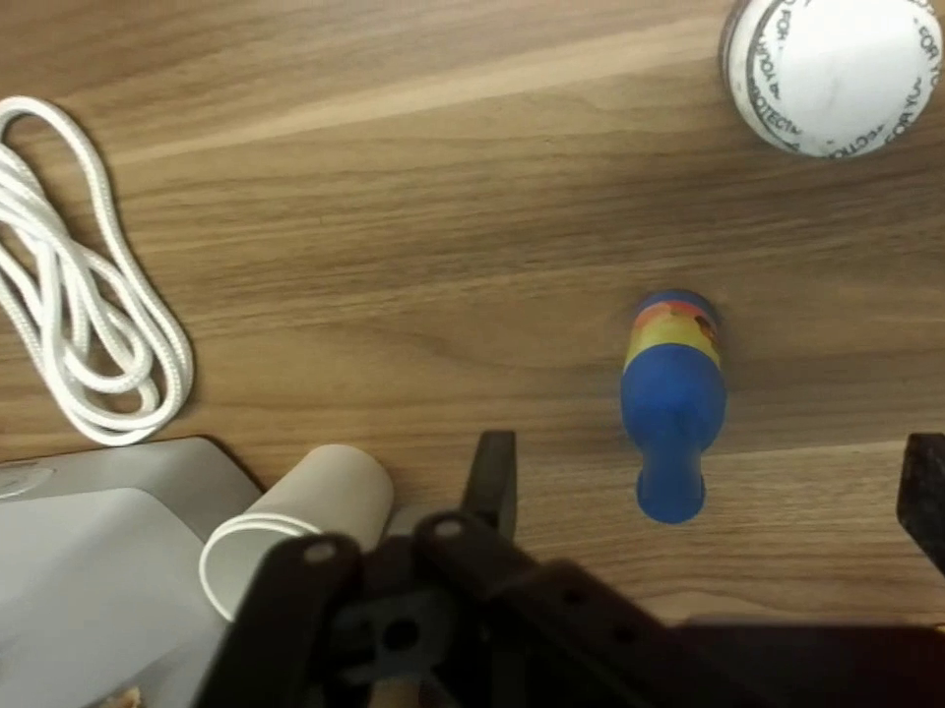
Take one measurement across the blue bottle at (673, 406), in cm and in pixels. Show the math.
True size ≈ 3.1 cm
Endpoints: (620, 412), (725, 402)
Size in the image = √((725 - 620)² + (412 - 402)²) = 105 px
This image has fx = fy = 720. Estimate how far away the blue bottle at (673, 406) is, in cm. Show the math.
Depth = focal length · true size / size in the image = 720 · 3.1 / 105 = 21.3 cm
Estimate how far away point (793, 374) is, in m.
0.279
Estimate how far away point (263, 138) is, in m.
0.265
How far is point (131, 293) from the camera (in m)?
0.292
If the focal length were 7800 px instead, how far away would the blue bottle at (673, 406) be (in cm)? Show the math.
Depth = focal length · true size / size in the image = 7800 · 3.1 / 105 = 230.3 cm
